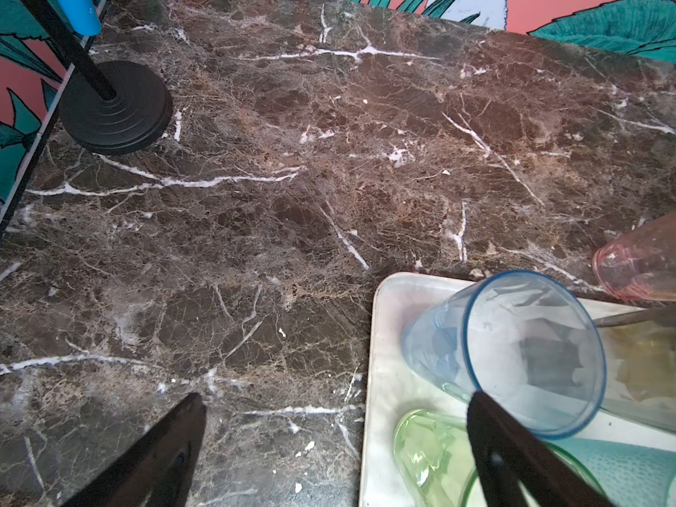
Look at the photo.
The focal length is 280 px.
What is the depth value of the surface at (361, 462), in inches?
10.3 inches
What is the depth value of the surface at (214, 88), in inches?
13.7 inches
What is the depth value of the table at (243, 219), in inches?
12.1 inches
What is the depth value of the surface at (10, 18), in inches?
12.0 inches
What is the depth value of the surface at (632, 287), in inches?
12.2 inches
